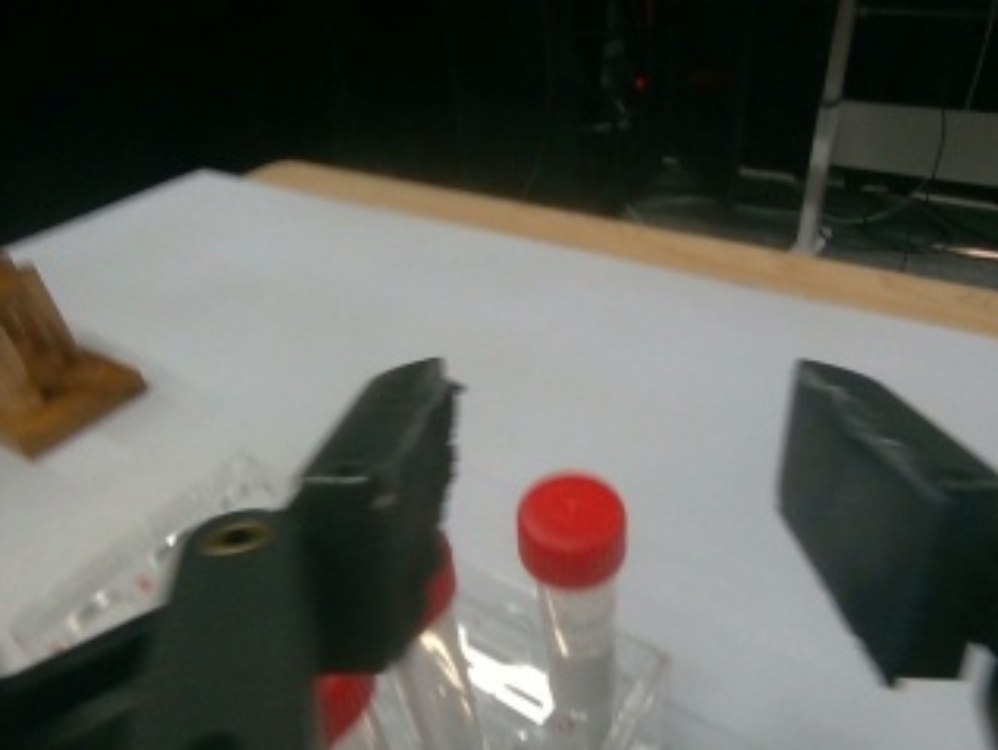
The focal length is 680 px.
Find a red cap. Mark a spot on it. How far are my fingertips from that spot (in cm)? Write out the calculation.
Where the fingertips would meet: pixel (602, 415), depth ~ 11.2 cm
Red cap: pixel (569, 513), depth ~ 12.9 cm
Forward = object depth - fingertip depth = 12.9 - 11.2 = 1.7 cm
Right of the fingertips ~ -0.5 cm
Down from the fingertips ~ 1.9 cm
Straight-line distance = sqrt(forward**2 + right**2 + down**2) = sqrt(1.7**2 + (-0.5)**2 + 1.9**2) = 2.6 cm
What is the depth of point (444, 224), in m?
0.55
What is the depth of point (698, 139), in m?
1.91
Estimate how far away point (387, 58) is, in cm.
158.1
